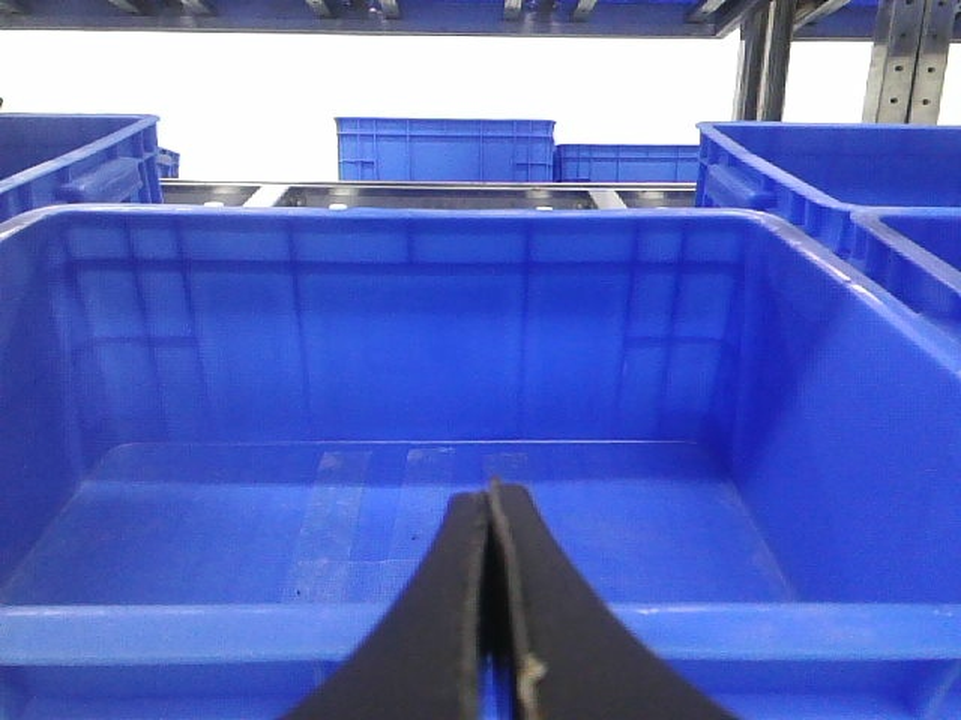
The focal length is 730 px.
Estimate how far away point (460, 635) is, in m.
0.075
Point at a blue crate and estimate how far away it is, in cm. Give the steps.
Pixel: (382, 149)
Edge pixels: (338, 148), (552, 152)
Size in the image = √((552 - 338)² + (152 - 148)²) = 214 px
Real size ≈ 36.7 cm
Distance = focal length × real size / size in the image = 730 × 36.7 / 214 = 125.2 cm
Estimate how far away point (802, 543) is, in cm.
35.9
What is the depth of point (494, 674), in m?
0.098
